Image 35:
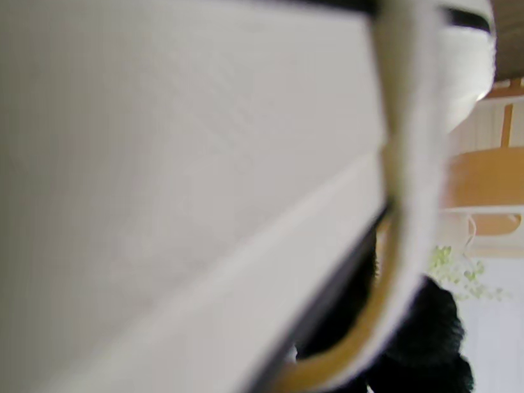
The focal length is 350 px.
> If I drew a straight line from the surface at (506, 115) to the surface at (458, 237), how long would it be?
Around 11.7 centimeters
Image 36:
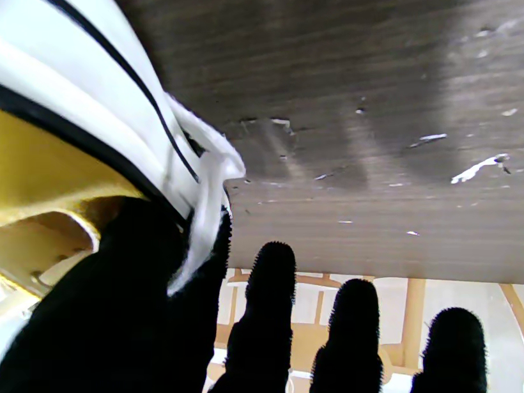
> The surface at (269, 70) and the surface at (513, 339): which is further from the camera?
The surface at (513, 339)
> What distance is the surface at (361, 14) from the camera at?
Around 7.2 centimeters
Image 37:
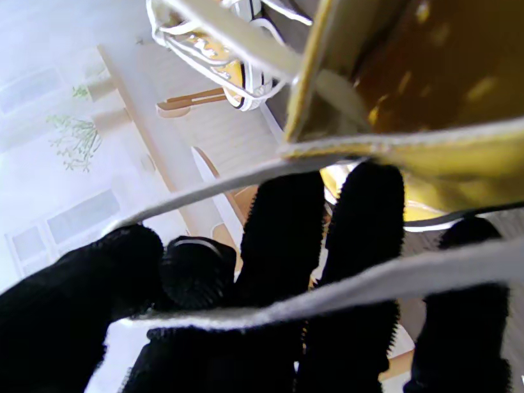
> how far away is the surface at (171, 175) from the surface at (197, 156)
Around 4.1 centimeters
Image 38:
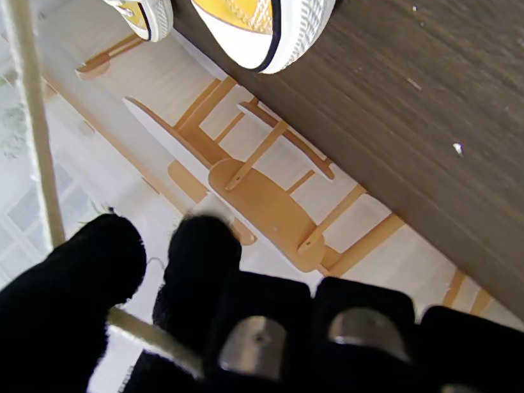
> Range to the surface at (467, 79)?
Around 14.6 centimeters
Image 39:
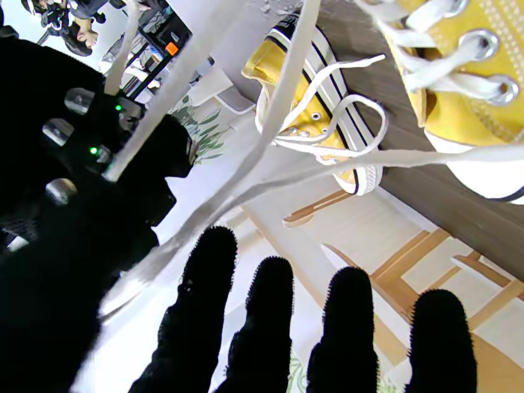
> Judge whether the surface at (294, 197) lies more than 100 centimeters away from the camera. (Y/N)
N
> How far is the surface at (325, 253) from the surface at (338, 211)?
Around 6.7 centimeters
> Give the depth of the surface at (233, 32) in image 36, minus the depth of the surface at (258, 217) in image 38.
-30.9 centimeters
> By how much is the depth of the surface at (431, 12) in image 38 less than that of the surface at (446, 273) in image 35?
21.5 centimeters
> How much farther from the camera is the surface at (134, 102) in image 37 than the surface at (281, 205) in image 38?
8.7 centimeters
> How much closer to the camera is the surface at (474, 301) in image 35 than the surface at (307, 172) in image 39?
23.0 centimeters
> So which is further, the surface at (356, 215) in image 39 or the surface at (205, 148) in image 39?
The surface at (205, 148) in image 39
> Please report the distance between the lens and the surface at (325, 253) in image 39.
Around 44.9 centimeters
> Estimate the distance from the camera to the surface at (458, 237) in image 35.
Around 34.5 centimeters
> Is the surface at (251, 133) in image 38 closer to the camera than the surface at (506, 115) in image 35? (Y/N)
N
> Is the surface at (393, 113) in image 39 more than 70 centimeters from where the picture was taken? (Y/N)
N
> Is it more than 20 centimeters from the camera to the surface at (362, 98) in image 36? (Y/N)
N
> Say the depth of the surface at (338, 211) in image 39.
Around 48.5 centimeters
